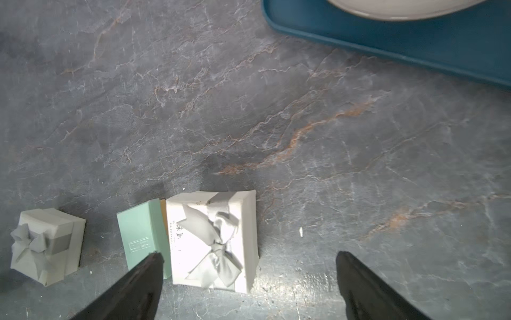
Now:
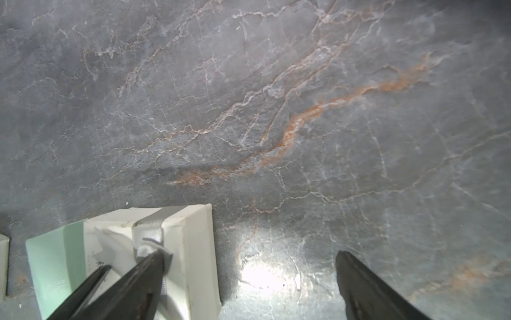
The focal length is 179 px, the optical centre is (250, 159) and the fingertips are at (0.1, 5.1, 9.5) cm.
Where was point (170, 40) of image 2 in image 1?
[217, 83]
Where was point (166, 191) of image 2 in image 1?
[213, 179]
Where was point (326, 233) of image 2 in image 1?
[318, 199]
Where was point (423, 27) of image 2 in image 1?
[366, 81]
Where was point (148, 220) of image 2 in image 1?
[217, 200]
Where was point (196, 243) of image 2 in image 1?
[247, 214]
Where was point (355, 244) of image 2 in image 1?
[335, 205]
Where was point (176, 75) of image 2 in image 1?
[221, 104]
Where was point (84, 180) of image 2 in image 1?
[151, 174]
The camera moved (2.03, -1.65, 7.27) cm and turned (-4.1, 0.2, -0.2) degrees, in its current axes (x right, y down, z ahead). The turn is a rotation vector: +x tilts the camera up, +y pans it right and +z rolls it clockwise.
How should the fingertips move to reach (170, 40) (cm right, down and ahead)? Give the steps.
Match in image 1: (217, 83)
Lens distortion: small
Corrected for the turn = (217, 83) rotated by (4.1, -0.2, 0.2) degrees = (216, 67)
Shift in x = 216 - 170 = 46 px
Pixels from centre = 216 - 250 = -34 px
Depth = (focal length * move right - pixels from centre * move ahead) / shift = (179 * 2.03 - (-34) * 7.27) / 46 = (363.37 - (-247.18)) / 46 = 610.55 / 46 = 13.3 cm
Right of the camera ≈ -5.9 cm
Down from the camera ≈ -8.3 cm
Offset = (right, down, depth) - fingertips = (-5.9, -8.3, 13.3) - (0.1, 5.1, 9.5) = (-6.0, -13.4, 3.8) cm
Between the fingers? no
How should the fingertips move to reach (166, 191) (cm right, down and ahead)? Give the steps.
Match in image 1: (213, 179)
Lens distortion: small
Corrected for the turn = (213, 179) rotated by (4.1, -0.2, 0.2) degrees = (213, 166)
Shift in x = 213 - 166 = 47 px
Pixels from centre = 213 - 250 = -37 px
Depth = (focal length * move right - pixels from centre * move ahead) / shift = (179 * 2.03 - (-37) * 7.27) / 47 = (363.37 - (-268.99)) / 47 = 632.36 / 47 = 13.5 cm
Right of the camera = (x - centre x) * depth / focal length = (166 - 250) * 13.5 / 179 = -6.3 cm
Down from the camera = (y - centre y) * depth / focal length = (191 - 159) * 13.5 / 179 = 2.4 cm
Offset = (right, down, depth) - fingertips = (-6.3, 2.4, 13.5) - (0.1, 5.1, 9.5) = (-6.4, -2.7, 4.0) cm
Between the fingers? no
